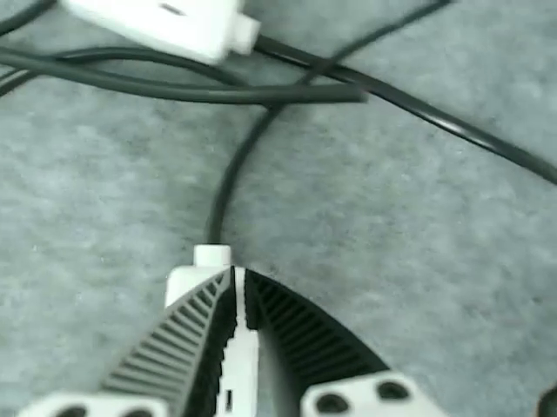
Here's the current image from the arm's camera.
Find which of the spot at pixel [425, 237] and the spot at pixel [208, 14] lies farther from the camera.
the spot at pixel [425, 237]
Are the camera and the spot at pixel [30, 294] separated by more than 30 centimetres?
nope
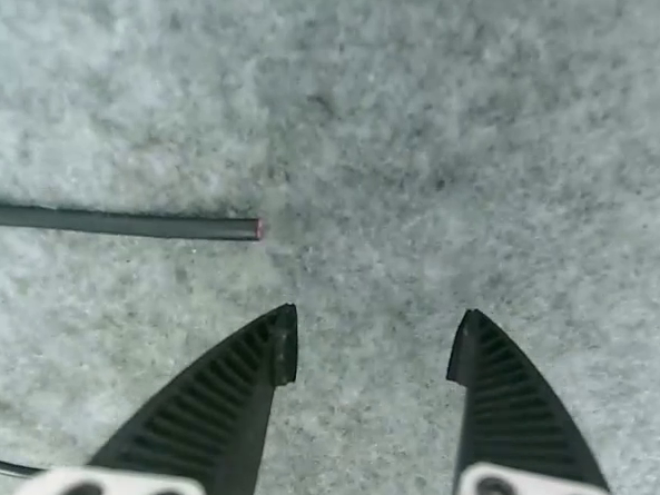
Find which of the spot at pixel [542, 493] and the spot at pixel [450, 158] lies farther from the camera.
the spot at pixel [450, 158]
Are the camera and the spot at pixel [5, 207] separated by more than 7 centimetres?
yep
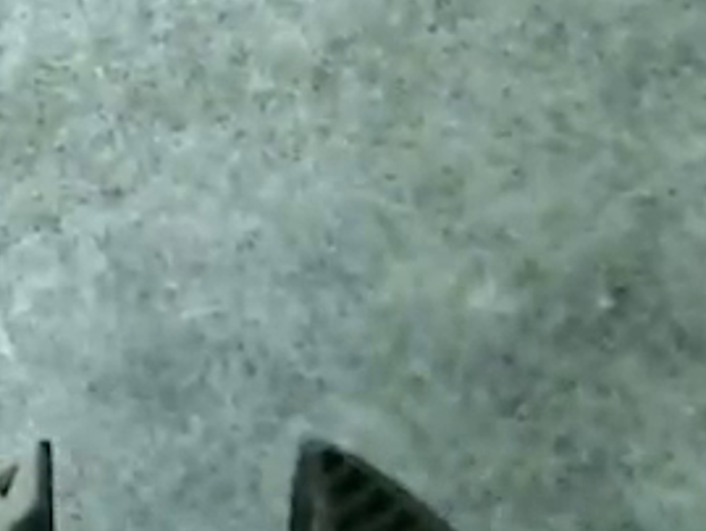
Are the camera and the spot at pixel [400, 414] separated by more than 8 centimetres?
yep
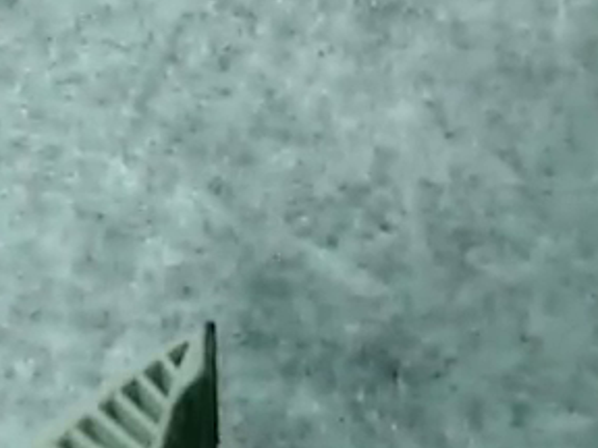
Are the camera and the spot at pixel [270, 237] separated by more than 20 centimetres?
nope
